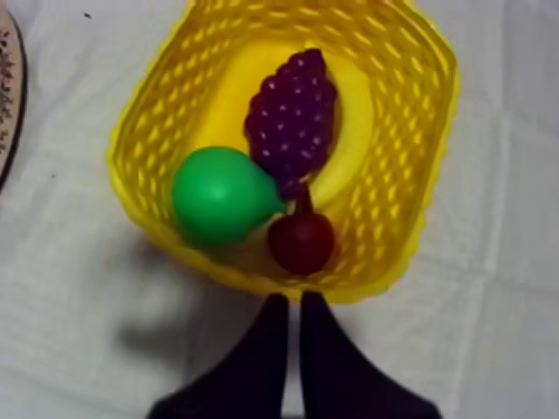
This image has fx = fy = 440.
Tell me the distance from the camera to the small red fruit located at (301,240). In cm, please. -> Around 28.6 centimetres.
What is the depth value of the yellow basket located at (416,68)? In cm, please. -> Around 29.3 centimetres.
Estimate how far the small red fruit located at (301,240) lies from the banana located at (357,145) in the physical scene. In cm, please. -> Around 8.3 centimetres.
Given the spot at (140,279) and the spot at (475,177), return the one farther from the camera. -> The spot at (475,177).
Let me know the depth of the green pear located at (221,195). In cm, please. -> Around 26.4 centimetres.
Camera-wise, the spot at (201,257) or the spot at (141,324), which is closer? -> The spot at (201,257).
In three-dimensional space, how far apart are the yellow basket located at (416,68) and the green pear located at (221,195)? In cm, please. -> Around 16.7 centimetres.
